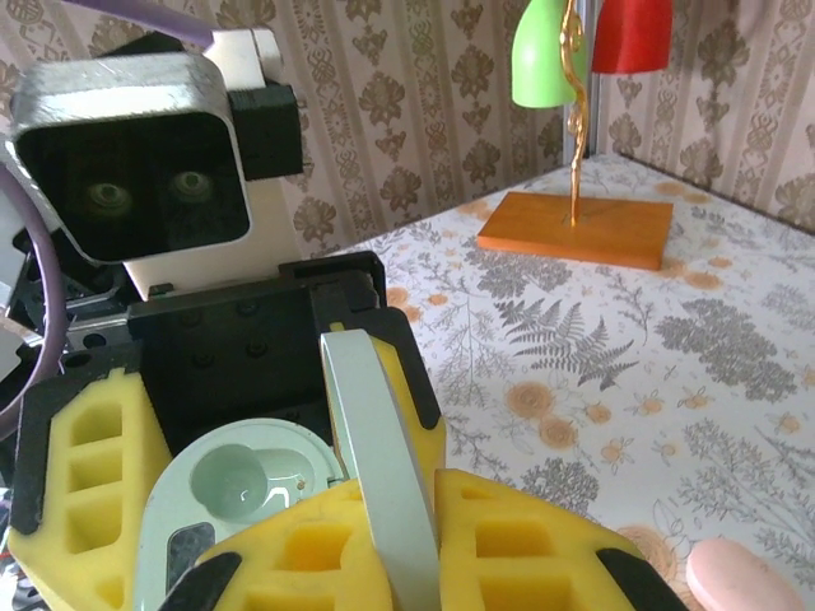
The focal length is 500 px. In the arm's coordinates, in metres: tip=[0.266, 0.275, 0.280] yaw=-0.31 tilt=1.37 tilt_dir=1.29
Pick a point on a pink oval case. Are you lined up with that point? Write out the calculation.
Pink oval case: pixel (751, 573)
Going straight down, the gripper lands at: (417, 494)
Error right in the picture: about 0.158 m
Error up in the picture: about 0.078 m, ignoring height (the point only appears below the landing spot because of the viewpoint)
Picture right, in the arm's axes = (cos(yaw), sin(yaw)) = (cos(-0.31), sin(-0.31)) = (0.952, -0.305)
Picture up, in the arm's axes = (-sin(yaw), cos(yaw)) = (0.305, 0.952)
Move = error right * picture right + error up * picture up = 0.158 * (0.952, -0.305) + 0.078 * (0.305, 0.952) = (0.174, 0.026) m
New position = tip + move = (0.266, 0.275) + (0.174, 0.026) = (0.440, 0.301) m
Distance to move = sqrt(0.174^2 + 0.026^2) = 0.176 m
Lined up (within 0.02 m)? 0.176 >= 0.02, so no
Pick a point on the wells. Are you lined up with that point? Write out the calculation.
Wells: pixel (232, 485)
Going straight down, the gripper lands at: (417, 494)
Error right in the picture: about -0.039 m
Error up in the picture: about 0.007 m
Picture right, in the arm's axes = (cos(yaw), sin(yaw)) = (cos(-0.31), sin(-0.31)) = (0.952, -0.305)
Picture up, in the arm's axes = (-sin(yaw), cos(yaw)) = (0.305, 0.952)
Move = error right * picture right + error up * picture up = -0.039 * (0.952, -0.305) + 0.007 * (0.305, 0.952) = (-0.035, 0.019) m
New position = tip + move = (0.266, 0.275) + (-0.035, 0.019) = (0.231, 0.294) m
Distance to move = sqrt((-0.035)^2 + 0.019^2) = 0.040 m
Lined up (within 0.02 m)? 0.040 >= 0.02, so no
